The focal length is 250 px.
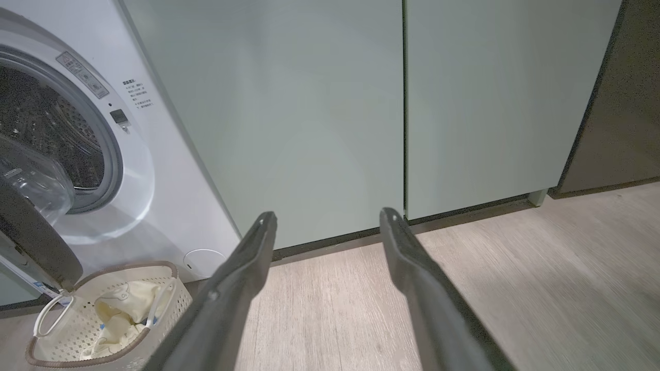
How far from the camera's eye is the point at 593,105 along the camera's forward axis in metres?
0.551

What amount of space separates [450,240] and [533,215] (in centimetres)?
26.7

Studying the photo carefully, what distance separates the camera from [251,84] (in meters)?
0.430

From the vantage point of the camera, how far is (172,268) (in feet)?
1.907

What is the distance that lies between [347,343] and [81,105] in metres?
0.680

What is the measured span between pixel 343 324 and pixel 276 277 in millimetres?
232

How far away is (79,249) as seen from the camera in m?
0.581

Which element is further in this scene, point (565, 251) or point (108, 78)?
point (565, 251)

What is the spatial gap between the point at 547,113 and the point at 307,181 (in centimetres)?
55.7

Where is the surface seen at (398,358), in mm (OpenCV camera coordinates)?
(138, 338, 484)

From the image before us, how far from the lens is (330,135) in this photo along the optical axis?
0.504m

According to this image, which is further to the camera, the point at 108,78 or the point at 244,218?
the point at 244,218

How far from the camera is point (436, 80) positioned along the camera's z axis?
0.472 meters

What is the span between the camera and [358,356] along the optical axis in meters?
0.499

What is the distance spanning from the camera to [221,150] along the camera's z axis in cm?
48.8

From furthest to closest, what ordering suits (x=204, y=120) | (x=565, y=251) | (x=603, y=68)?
(x=565, y=251)
(x=603, y=68)
(x=204, y=120)

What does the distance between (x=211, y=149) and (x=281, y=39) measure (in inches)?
9.38

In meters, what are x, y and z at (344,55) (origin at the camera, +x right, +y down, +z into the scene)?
(0.028, -0.223, 0.427)

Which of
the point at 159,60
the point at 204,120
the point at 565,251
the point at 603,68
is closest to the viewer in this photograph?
the point at 159,60

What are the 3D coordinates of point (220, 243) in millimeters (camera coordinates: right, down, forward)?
(-268, 144, 626)

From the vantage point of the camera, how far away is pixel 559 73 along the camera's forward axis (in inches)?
19.45

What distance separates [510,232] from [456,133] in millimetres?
361

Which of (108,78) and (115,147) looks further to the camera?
(115,147)
